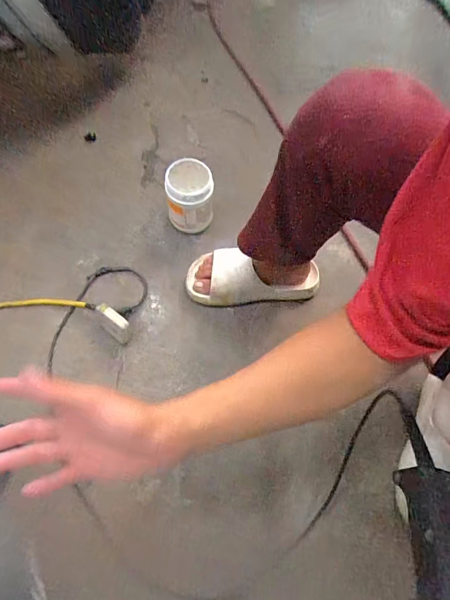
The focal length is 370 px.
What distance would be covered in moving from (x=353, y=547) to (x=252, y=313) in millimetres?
425

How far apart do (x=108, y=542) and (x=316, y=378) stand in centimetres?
49.0

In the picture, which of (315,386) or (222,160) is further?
(222,160)

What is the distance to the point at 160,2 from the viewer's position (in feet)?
3.303

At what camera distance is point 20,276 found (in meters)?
0.845

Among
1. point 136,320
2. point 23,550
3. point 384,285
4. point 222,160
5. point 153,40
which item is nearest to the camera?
point 384,285

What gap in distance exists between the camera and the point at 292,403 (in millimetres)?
322

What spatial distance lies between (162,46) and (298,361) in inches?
43.79

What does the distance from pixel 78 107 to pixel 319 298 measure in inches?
27.99

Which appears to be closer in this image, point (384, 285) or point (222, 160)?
point (384, 285)

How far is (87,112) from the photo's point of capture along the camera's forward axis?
897 mm

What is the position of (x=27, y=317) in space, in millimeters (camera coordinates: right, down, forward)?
(-395, 36, 750)

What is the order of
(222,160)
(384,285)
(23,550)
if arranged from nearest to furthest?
(384,285), (23,550), (222,160)

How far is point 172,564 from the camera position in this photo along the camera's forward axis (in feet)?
1.943

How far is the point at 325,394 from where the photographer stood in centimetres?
32.7

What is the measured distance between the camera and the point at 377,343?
323 mm

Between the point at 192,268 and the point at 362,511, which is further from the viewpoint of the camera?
the point at 192,268

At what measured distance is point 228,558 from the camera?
60.1cm

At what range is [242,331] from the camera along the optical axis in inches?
29.20

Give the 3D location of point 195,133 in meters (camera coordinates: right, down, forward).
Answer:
(-0.070, -0.400, 0.899)

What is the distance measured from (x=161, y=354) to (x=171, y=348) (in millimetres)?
23

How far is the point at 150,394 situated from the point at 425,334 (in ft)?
1.666

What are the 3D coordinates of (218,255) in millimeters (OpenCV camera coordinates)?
(-14, -87, 736)
